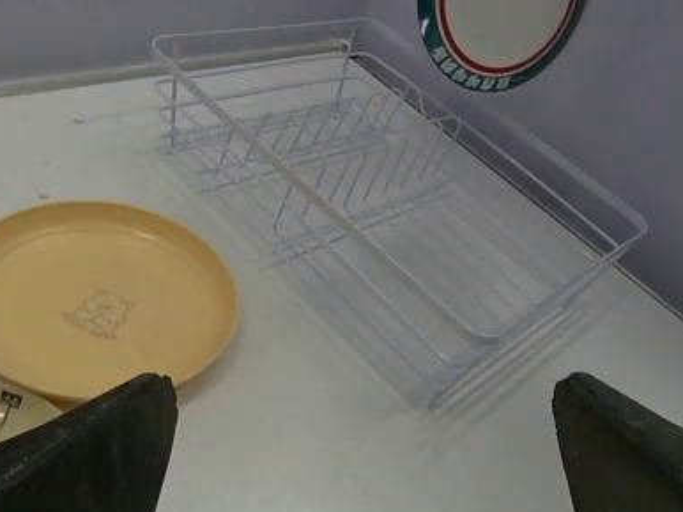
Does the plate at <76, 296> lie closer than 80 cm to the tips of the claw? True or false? True
